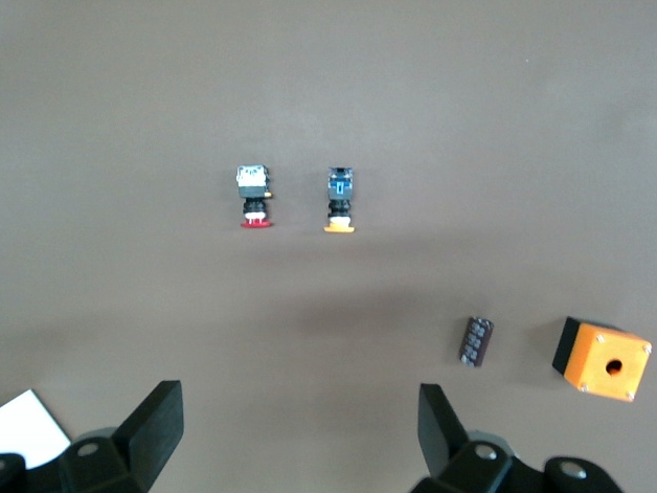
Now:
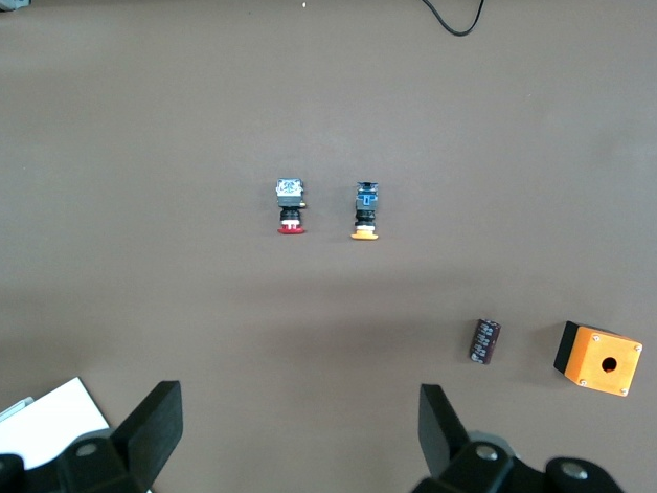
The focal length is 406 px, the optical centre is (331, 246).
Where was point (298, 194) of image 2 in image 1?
[262, 183]
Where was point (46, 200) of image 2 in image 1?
out of view
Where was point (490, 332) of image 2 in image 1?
[481, 332]
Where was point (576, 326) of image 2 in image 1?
[578, 323]
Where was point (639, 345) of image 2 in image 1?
[648, 345]
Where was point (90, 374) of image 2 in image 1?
[45, 385]
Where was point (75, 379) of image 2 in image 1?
[29, 391]
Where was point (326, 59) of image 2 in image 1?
[290, 23]
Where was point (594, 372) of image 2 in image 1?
[597, 375]
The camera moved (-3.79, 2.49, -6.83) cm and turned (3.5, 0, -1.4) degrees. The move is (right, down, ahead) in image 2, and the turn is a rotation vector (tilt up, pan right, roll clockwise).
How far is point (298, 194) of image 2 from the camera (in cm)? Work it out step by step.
In image 1: (262, 183)
Lens distortion: small
Corrected for the turn = (262, 183) rotated by (-3.5, 0, 1.4) degrees = (264, 207)
Disparity in x = 264 - 298 = -34 px
Pixels from centre = 264 - 331 = -67 px
Depth = (focal length * move right - pixels from centre * move ahead) / disparity = (406 * (-3.79) - (-67) * (-6.83)) / (-34) = (-1538.74 - 457.61) / (-34) = -1996.35 / (-34) = 58.7 cm
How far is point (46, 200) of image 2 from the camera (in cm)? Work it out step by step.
In image 1: out of view, so can't triangulate
Estimated depth ≈ 61.7 cm
